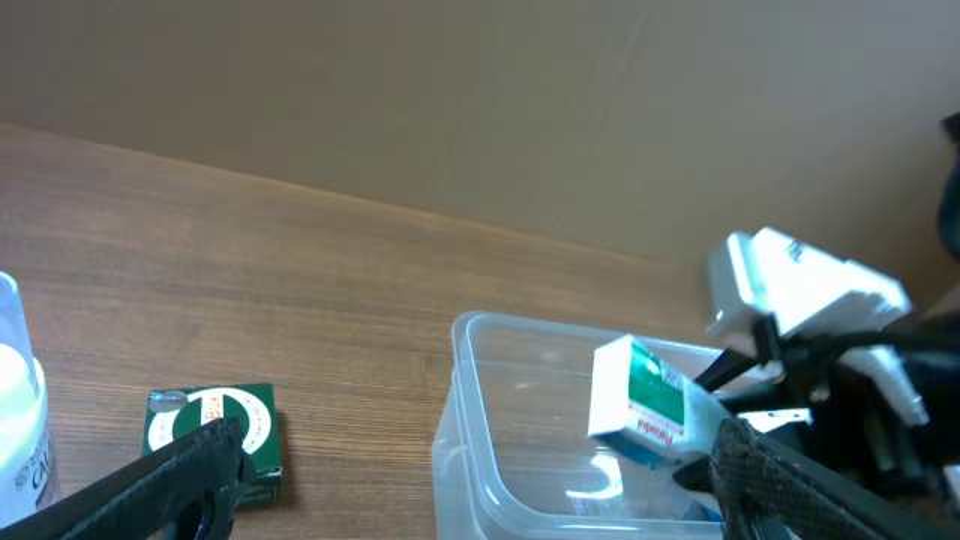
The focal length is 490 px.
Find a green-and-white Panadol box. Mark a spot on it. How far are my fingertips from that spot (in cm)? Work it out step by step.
Where the fingertips would meet: pixel (476, 443), depth ≈ 9.5 cm
Green-and-white Panadol box: pixel (657, 414), depth ≈ 22.6 cm
Forward = object depth - fingertip depth = 22.6 - 9.5 = 13.1 cm
Right of the fingertips ≈ 8.3 cm
Down from the fingertips ≈ 3.3 cm
Distance = sqrt(forward^2 + right^2 + down^2) = sqrt(13.1^2 + 8.3^2 + 3.3^2) = 15.9 cm
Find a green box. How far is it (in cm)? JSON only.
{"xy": [242, 402], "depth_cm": 26.6}
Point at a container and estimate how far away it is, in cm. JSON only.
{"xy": [531, 482], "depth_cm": 30.9}
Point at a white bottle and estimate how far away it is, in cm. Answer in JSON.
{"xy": [27, 479], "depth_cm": 15.4}
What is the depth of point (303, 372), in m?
0.33
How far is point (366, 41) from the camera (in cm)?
49.6
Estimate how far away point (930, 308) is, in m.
0.83
